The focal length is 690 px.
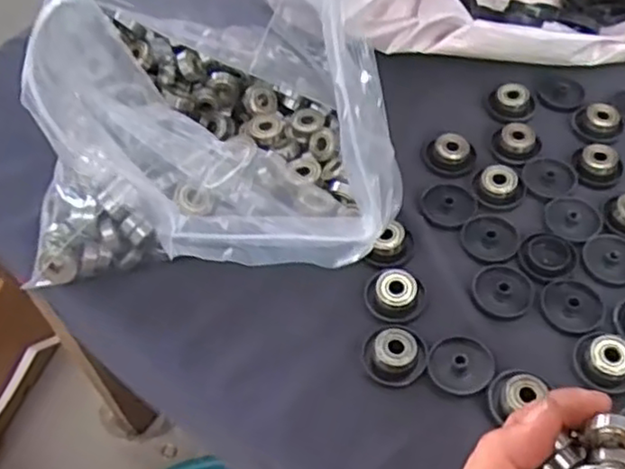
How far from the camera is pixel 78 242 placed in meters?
0.397

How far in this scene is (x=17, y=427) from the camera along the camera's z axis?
2.860 ft

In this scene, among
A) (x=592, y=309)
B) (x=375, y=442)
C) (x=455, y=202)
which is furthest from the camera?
(x=455, y=202)

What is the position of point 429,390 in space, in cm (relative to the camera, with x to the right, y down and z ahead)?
(6.0, 7.9, 34.8)

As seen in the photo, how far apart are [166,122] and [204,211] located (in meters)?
0.056

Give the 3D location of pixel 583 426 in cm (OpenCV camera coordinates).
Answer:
(10.4, 7.3, 25.9)

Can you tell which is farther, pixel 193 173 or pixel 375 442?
pixel 193 173

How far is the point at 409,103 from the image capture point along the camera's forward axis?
457 millimetres

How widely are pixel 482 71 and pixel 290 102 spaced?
0.140 metres

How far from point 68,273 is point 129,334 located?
0.054 meters

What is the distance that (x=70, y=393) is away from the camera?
880mm

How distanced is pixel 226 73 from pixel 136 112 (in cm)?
8.7

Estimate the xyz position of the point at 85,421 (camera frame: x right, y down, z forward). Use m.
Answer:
(-0.276, 0.228, 0.865)

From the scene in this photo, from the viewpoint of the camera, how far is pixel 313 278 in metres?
0.387

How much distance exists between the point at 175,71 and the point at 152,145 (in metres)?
0.094

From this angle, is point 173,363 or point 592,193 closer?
point 173,363

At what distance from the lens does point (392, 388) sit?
0.351m

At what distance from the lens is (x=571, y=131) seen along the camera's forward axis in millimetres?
454

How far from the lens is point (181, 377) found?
0.364 metres

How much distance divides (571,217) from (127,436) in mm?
651

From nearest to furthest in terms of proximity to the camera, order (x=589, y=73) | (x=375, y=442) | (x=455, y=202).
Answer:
1. (x=375, y=442)
2. (x=455, y=202)
3. (x=589, y=73)

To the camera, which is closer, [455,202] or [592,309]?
[592,309]

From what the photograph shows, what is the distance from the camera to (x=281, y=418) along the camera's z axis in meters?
0.348
